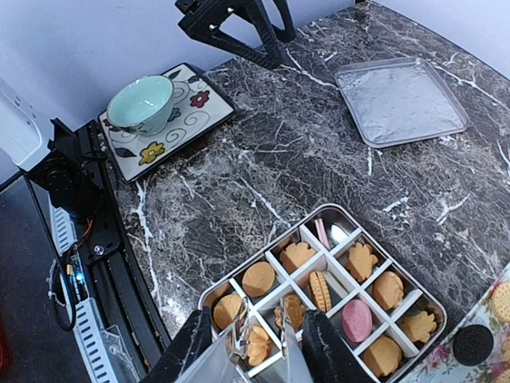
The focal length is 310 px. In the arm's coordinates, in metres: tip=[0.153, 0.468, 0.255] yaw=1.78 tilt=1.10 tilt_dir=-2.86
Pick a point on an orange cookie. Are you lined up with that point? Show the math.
Orange cookie: pixel (258, 348)
Where the gripper would land if lowered straight down: (292, 352)
Gap right in the image: about -0.031 m
Gap up in the image: about 0.004 m
Image right, in the arm's axes = (cos(yaw), sin(yaw)) = (cos(1.78), sin(1.78)) = (-0.208, 0.978)
Image up, in the arm's axes = (-sin(yaw), cos(yaw)) = (-0.978, -0.208)
Move = gap right * image right + gap up * image up = -0.031 * (-0.208, 0.978) + 0.004 * (-0.978, -0.208) = (0.003, -0.031) m
Target = tip + move = (0.153, 0.468) + (0.003, -0.031) = (0.156, 0.437) m
Distance to move = sqrt(0.003^2 + (-0.031)^2) = 0.031 m
Lined up (within 0.02 m)? 0.031 >= 0.02, so no
